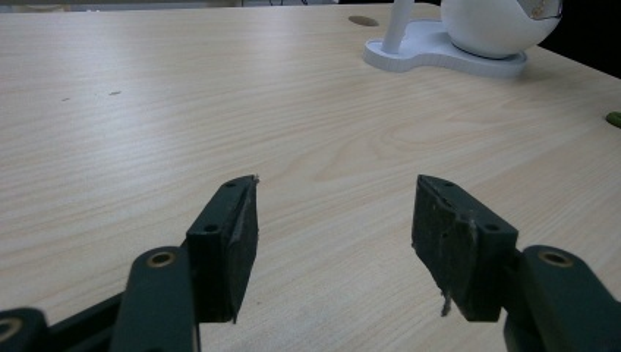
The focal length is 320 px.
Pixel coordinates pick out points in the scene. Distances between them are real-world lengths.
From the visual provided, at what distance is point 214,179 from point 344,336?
0.376 feet

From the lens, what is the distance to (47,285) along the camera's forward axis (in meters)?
0.13

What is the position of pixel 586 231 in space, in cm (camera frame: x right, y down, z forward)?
(18.3, 3.6, 21.0)

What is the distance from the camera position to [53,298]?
13.0 centimetres

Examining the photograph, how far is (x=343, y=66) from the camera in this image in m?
0.35

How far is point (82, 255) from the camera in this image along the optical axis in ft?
0.48

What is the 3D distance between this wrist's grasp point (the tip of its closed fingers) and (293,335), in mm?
65

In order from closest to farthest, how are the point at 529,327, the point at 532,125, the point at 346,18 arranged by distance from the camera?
the point at 529,327 → the point at 532,125 → the point at 346,18

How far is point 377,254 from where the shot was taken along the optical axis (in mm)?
171

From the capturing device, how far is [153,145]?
20.8 centimetres

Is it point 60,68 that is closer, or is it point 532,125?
point 60,68

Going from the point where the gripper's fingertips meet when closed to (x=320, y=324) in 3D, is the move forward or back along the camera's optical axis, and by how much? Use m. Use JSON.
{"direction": "forward", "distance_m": 0.025}

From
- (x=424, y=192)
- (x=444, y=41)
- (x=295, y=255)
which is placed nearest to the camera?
(x=424, y=192)

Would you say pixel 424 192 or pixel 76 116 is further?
pixel 76 116

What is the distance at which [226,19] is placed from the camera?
1.327 ft

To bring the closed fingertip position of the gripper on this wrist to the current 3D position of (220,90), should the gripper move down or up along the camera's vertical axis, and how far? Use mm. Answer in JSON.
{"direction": "up", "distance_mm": 82}

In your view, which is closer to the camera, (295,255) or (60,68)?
(295,255)

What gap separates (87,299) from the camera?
0.432 ft

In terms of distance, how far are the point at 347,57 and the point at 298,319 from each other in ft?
1.01

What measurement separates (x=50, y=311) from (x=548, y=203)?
0.29m

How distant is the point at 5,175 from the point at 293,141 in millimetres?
168

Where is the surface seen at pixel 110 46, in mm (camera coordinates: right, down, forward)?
(-194, -126, 306)

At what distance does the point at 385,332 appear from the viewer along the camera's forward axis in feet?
0.46

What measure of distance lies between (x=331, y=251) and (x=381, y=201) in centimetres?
5.3

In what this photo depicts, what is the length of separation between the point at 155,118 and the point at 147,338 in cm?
21.4

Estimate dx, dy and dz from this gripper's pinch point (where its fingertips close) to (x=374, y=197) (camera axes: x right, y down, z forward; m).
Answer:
(0.031, 0.006, 0.090)

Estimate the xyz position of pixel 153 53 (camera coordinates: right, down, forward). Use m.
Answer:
(-0.153, -0.119, 0.307)
